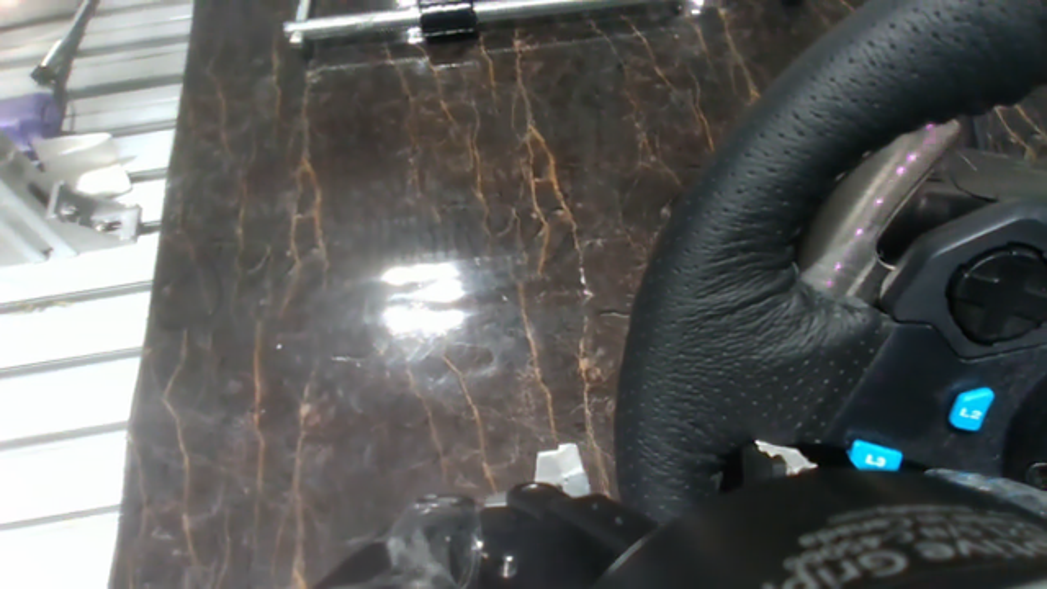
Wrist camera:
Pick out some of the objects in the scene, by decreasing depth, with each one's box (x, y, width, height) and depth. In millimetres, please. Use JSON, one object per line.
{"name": "silver metal rod", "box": [31, 0, 69, 87], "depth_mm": 496}
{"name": "purple object", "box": [0, 92, 62, 60], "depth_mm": 448}
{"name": "black steering wheel", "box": [615, 0, 432, 520], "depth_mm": 194}

